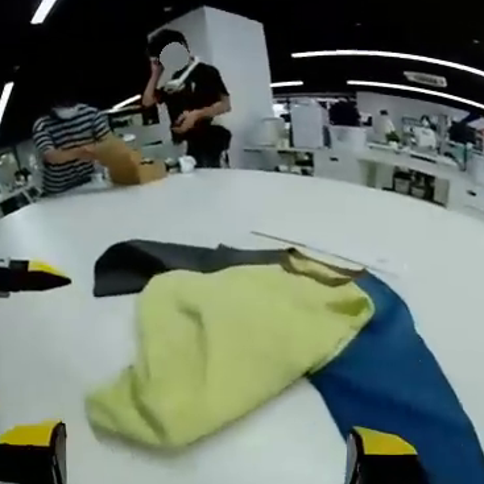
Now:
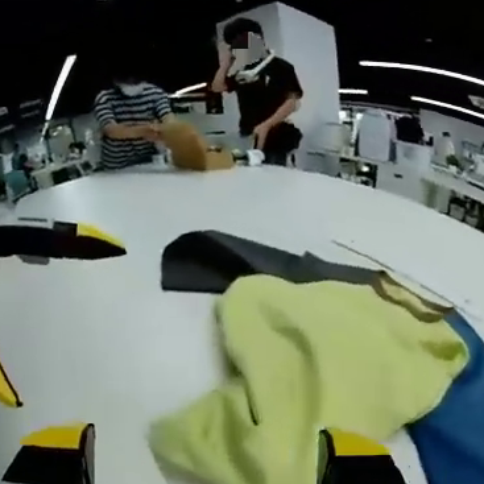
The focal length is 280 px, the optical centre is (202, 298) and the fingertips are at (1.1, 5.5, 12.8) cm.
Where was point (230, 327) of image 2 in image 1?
[143, 318]
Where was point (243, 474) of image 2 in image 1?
[152, 428]
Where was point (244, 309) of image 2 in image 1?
[158, 302]
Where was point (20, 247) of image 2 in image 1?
out of view
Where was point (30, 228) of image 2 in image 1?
out of view
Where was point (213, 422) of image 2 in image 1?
[130, 392]
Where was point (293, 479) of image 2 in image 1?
[194, 429]
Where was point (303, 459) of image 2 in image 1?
[201, 412]
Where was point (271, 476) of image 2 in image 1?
[172, 427]
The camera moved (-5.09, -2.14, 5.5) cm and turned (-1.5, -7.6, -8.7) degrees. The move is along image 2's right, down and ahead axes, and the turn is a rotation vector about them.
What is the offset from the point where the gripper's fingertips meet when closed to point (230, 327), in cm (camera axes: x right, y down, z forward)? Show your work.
In image 1: (143, 318)
Lens distortion: small
With the camera's turn undone = (143, 318) rotated by (1.5, 7.6, 8.7) degrees = (179, 304)
Disparity in x = 179 − 230 = -51 px
Pixels from centre = 179 − 202 = -23 px
Depth = (focal length × move right − pixels from centre × move ahead) ÷ disparity = (280 × (-5.09) − (-23) × 5.5) ÷ (-51) = (-1425.2 − (-126.5)) ÷ (-51) = -1298.7 ÷ (-51) = 25.5 cm
Right of the camera = (x − centre x) × depth ÷ focal length = (230 − 202) × 25.5 ÷ 280 = 2.5 cm
Down from the camera = (y − centre y) × depth ÷ focal length = (327 − 298) × 25.5 ÷ 280 = 2.6 cm
Offset = (right, down, depth) − fingertips = (2.5, 2.6, 25.5) − (1.1, 5.5, 12.8) = (1.4, -2.9, 12.7) cm
Between the fingers? no
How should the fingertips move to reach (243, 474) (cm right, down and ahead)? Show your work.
In image 1: (152, 428)
Lens distortion: too large to triangulate
Depth by eye ≈ 14.1 cm
Right of the camera ≈ 2.4 cm
Down from the camera ≈ 10.4 cm
Offset = (right, down, depth) − fingertips = (2.4, 10.4, 14.1) − (1.1, 5.5, 12.8) = (1.3, 4.9, 1.3) cm
Between the fingers? no
